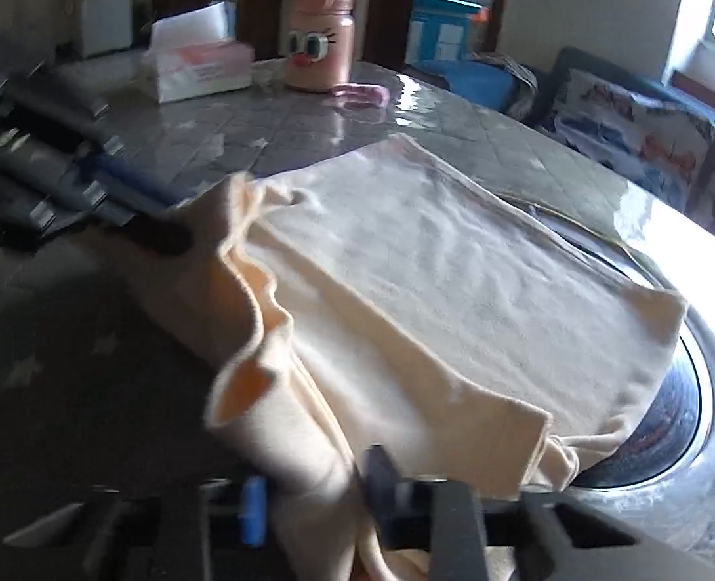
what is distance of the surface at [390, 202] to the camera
35.0 cm
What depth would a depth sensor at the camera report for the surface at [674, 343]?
26.3 cm
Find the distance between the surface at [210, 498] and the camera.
8.4 cm
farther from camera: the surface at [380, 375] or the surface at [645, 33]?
the surface at [645, 33]
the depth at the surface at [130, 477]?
15.8 cm
